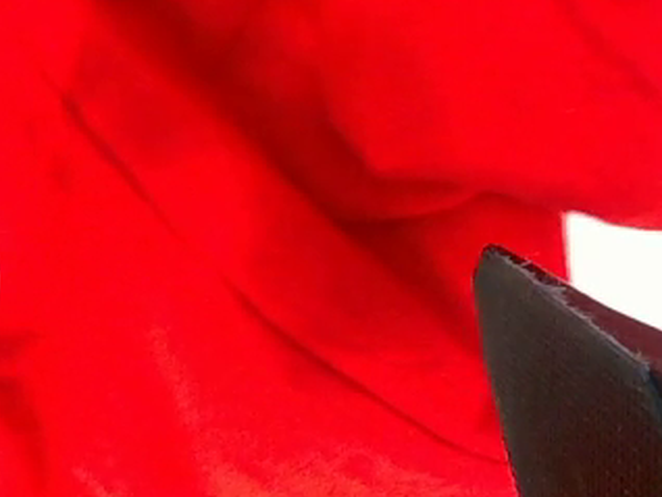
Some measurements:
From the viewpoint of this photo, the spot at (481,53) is 162 millimeters away.
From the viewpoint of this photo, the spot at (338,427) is 195 millimeters away.
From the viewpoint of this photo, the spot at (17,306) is 187 millimeters away.
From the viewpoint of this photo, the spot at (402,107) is 164 millimeters away.
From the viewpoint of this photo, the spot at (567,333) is 113 millimeters away.
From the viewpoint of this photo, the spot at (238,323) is 187 millimeters away.
